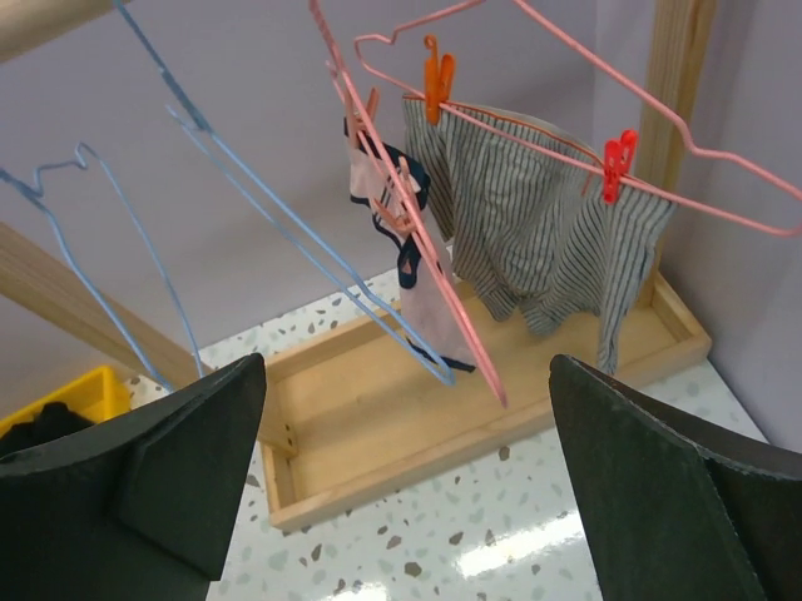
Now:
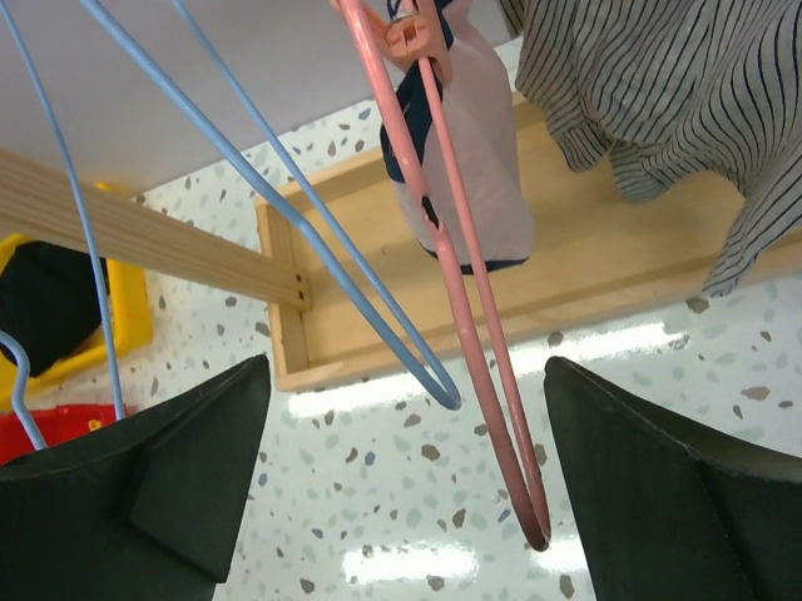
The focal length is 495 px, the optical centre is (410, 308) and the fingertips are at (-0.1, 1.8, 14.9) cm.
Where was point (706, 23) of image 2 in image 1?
[550, 221]
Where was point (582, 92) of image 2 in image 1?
[494, 265]
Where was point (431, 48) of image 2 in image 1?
[417, 228]
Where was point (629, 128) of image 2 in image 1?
[525, 282]
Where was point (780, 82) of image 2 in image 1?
[590, 244]
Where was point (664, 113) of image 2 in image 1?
[542, 270]
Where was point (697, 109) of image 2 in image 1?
[558, 264]
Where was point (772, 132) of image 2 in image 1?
[601, 275]
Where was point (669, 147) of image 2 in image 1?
[551, 291]
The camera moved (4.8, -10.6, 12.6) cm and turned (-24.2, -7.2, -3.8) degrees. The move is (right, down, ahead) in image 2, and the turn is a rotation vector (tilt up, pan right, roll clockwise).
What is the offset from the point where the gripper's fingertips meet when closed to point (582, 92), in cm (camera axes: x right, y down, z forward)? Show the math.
Match in image 1: (494, 265)
Lens distortion: small
Without the rotation = (494, 265) rotated by (24.2, 7.2, 3.8) degrees = (588, 35)
Parallax in y = 35 - 92 = -57 px
Pixels from centre = 35 - 308 = -273 px
Depth = (focal length * move down - pixels from centre * move ahead) / parallax = (495 * (-10.6) - (-273) * 12.6) / (-57) = (-5247 - (-3439.8)) / (-57) = -1807.2 / (-57) = 31.7 cm
Right of the camera: about 11.1 cm
Down from the camera: about -14.1 cm
Offset = (right, down, depth) - fingertips = (11.1, -14.1, 31.7) - (-0.1, 1.8, 14.9) = (11.2, -15.9, 16.8) cm
Would the fingertips close on that exact spot? no
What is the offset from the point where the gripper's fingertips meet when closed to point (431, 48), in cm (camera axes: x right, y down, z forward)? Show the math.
Match in image 1: (417, 228)
Lens distortion: small
Without the rotation = (417, 228) rotated by (24.2, 7.2, 3.8) degrees = (502, -18)
Parallax in x = 502 - 431 = 71 px
Pixels from centre = 502 - 410 = 92 px
Depth = (focal length * move right - pixels from centre * move ahead) / parallax = (495 * 4.8 - 92 * 12.6) / 71 = (2376 - 1159.2) / 71 = 1216.8 / 71 = 17.1 cm
Right of the camera = (x - centre x) * depth / focal length = (431 - 410) * 17.1 / 495 = 0.7 cm
Down from the camera = (y - centre y) * depth / focal length = (48 - 308) * 17.1 / 495 = -9.0 cm
Offset = (right, down, depth) - fingertips = (0.7, -9.0, 17.1) - (-0.1, 1.8, 14.9) = (0.8, -10.8, 2.2) cm
Would the fingertips close on that exact spot? no
